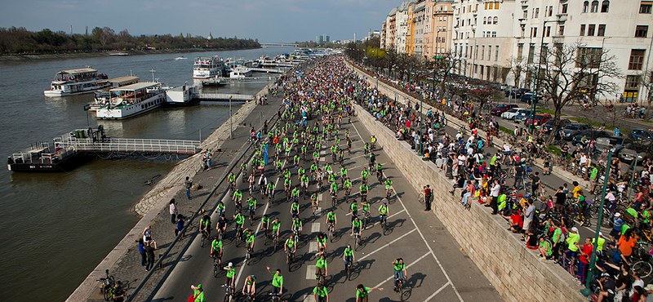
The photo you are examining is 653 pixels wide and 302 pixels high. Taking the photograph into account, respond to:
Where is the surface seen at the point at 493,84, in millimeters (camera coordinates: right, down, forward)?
(25294, -10080, 61594)

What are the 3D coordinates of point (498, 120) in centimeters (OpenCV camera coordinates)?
(1658, -295, 3922)

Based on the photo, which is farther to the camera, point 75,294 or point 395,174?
point 395,174

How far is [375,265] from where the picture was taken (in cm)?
1614

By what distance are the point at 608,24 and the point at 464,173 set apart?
38.5m

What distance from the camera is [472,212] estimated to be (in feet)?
54.3

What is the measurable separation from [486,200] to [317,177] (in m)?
10.6

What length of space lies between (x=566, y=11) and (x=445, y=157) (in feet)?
132

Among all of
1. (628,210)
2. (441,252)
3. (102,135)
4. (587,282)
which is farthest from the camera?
(102,135)

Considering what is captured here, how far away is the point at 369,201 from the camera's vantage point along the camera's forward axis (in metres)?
22.7

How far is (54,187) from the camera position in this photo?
31141 mm

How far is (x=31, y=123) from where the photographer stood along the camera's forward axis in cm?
5316

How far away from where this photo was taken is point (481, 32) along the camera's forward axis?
240ft

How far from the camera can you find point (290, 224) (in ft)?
65.0

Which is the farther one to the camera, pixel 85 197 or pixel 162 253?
pixel 85 197

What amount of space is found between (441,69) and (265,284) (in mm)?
54750

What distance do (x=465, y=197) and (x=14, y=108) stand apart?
71683mm

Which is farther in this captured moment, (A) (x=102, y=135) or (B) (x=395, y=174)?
(A) (x=102, y=135)

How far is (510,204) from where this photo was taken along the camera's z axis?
53.6ft

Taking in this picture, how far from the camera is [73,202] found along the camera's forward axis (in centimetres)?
2811

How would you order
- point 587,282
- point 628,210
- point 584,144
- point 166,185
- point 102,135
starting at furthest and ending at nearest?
1. point 102,135
2. point 166,185
3. point 584,144
4. point 628,210
5. point 587,282

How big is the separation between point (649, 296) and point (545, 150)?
15118 mm

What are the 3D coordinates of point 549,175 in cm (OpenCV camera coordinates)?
(1178, 131, 2145)
